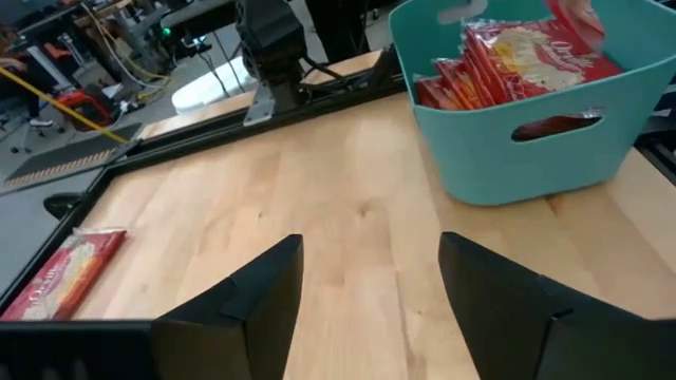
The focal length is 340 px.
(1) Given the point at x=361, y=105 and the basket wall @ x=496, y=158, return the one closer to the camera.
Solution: the basket wall @ x=496, y=158
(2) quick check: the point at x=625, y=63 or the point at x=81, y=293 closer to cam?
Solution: the point at x=625, y=63
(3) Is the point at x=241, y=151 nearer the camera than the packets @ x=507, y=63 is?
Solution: no
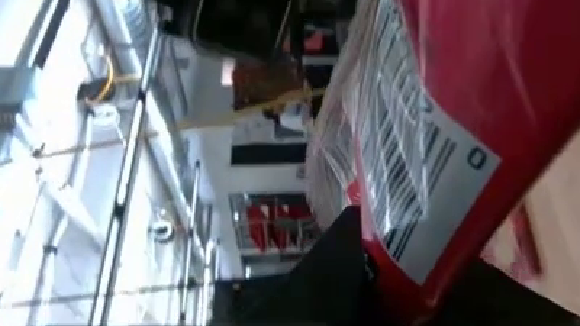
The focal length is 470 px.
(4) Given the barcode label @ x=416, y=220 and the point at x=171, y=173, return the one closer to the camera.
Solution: the barcode label @ x=416, y=220
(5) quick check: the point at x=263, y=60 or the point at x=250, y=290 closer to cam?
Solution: the point at x=263, y=60
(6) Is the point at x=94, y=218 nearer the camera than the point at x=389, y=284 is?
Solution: no
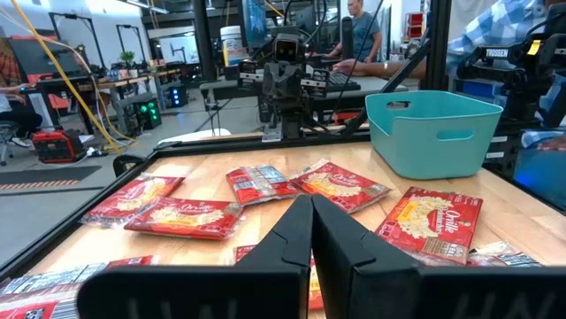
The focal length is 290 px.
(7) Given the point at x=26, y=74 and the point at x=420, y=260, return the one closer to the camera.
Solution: the point at x=420, y=260
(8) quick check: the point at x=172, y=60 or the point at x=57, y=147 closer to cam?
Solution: the point at x=57, y=147
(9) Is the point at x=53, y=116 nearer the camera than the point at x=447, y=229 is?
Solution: no
